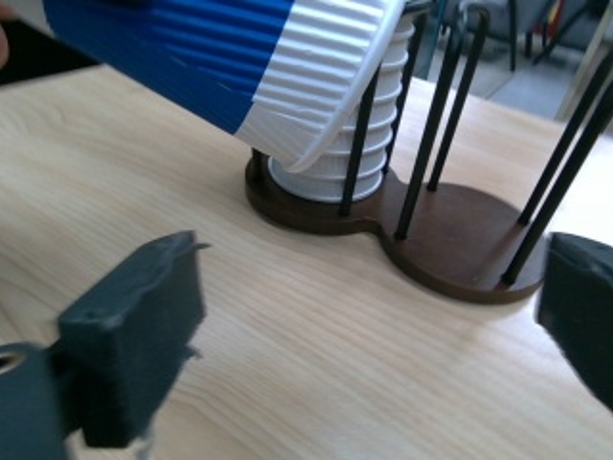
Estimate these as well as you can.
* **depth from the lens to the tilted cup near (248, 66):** 10.2cm.
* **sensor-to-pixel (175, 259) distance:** 7.9cm.
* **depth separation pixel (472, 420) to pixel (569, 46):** 283.3cm.
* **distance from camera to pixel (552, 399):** 18.0cm.
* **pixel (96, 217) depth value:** 25.5cm.
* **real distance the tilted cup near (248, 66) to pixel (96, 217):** 19.0cm.
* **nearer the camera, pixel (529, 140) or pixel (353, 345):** Pixel (353, 345).
